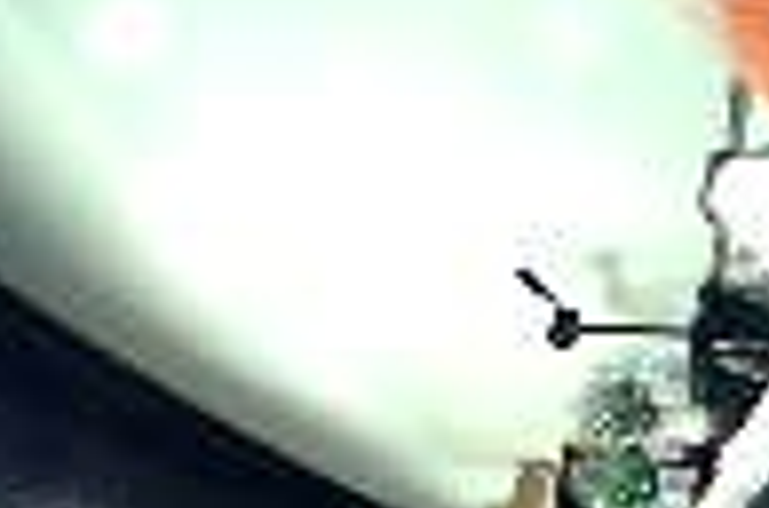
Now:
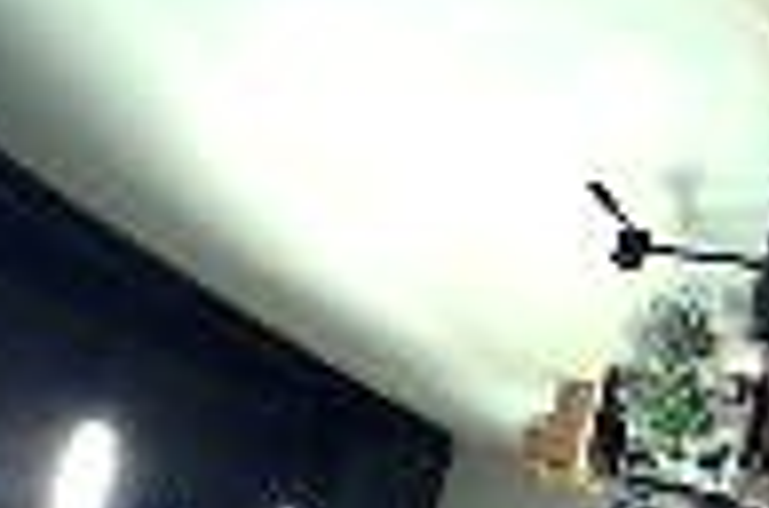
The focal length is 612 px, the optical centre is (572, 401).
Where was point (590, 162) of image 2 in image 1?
[517, 251]
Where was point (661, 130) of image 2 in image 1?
[582, 214]
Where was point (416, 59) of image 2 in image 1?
[349, 161]
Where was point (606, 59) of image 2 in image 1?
[523, 151]
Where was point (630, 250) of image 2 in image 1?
[564, 329]
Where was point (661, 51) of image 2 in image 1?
[572, 140]
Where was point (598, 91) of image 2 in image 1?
[519, 181]
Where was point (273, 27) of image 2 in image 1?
[216, 136]
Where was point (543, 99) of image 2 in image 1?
[469, 192]
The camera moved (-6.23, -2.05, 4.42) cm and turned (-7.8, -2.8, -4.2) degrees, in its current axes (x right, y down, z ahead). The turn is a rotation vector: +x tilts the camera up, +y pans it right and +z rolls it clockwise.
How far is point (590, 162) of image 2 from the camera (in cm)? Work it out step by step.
Match in image 1: (517, 251)
Lens distortion: too large to triangulate
Estimated depth ~ 134.2 cm
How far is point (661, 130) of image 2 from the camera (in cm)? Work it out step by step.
Match in image 1: (582, 214)
Lens distortion: too large to triangulate
Estimated depth ~ 116.5 cm
